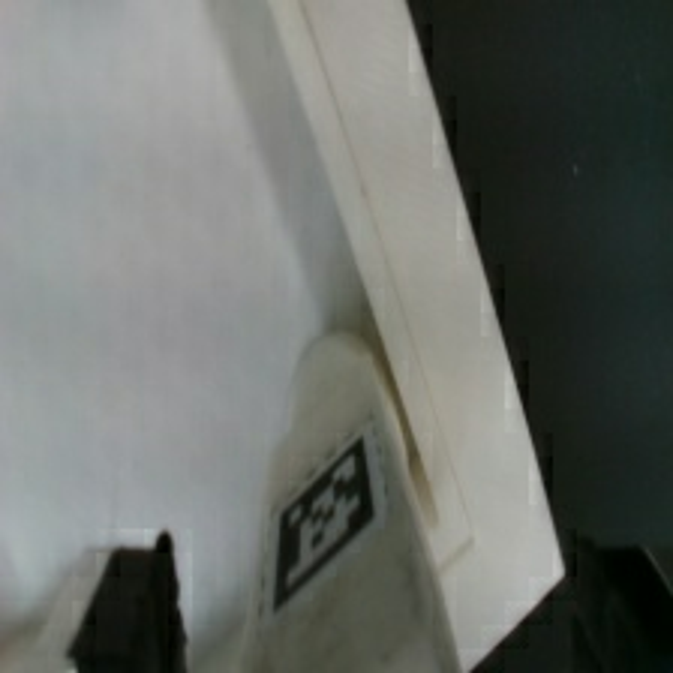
Input: From where this photo was taken, how far away is the surface at (208, 229) in centimeters? Reply in plain English.
Output: Along the camera's viewing axis, the surface at (208, 229) is 14.1cm out.
Input: how much deeper in the frame is the surface at (608, 467) than the surface at (223, 193)
Give it in centimeters. Reply in plain English.
Output: The depth gap between the surface at (223, 193) and the farther surface at (608, 467) is 2.4cm.
Input: How far away from the viewer does the surface at (160, 58) sit in centimeters? Reply in plain English.
Output: From where the picture was taken, the surface at (160, 58) is about 13.3cm away.
Input: distance from camera to the surface at (214, 602) in centimeters? Reply in plain English.
Output: The camera sees the surface at (214, 602) at a depth of 15.9cm.
